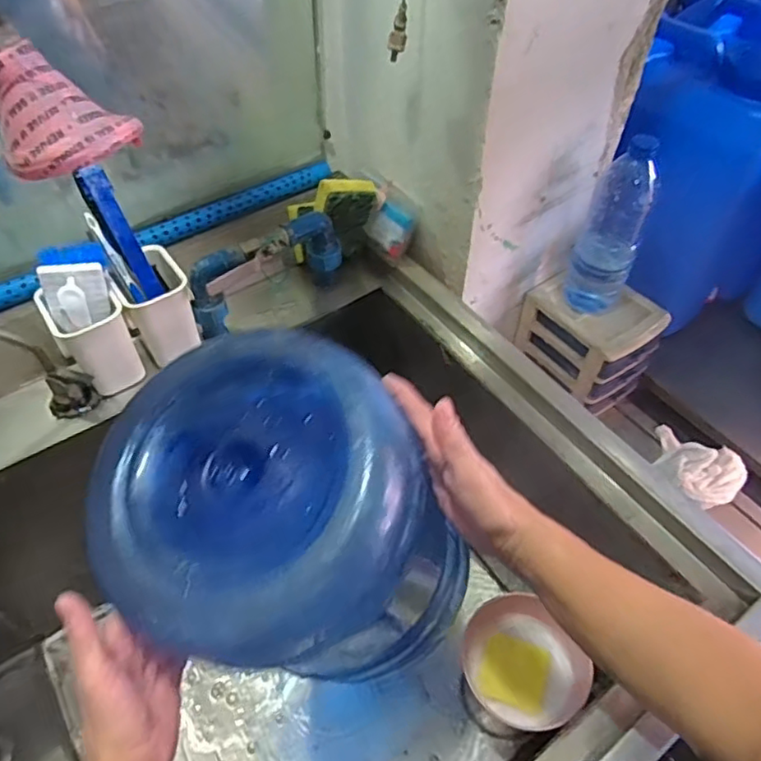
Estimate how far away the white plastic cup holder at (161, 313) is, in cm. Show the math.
Edges: (142, 248), (200, 344)
Actual size ≈ 12.8 cm
Size in the image = sqrt((200 - 142)^2 + (344 - 248)^2) = 112 px
Focal length ≈ 600 px
Depth = focal length * actual size / size in the image = 600 * 12.8 / 112 = 68.6 cm
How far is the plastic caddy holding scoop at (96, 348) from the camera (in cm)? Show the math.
Edges: (35, 291), (144, 378)
Actual size ≈ 15.2 cm
Size in the image = sqrt((144 - 35)^2 + (378 - 291)^2) = 139 px
Depth = focal length * actual size / size in the image = 600 * 15.2 / 139 = 65.6 cm
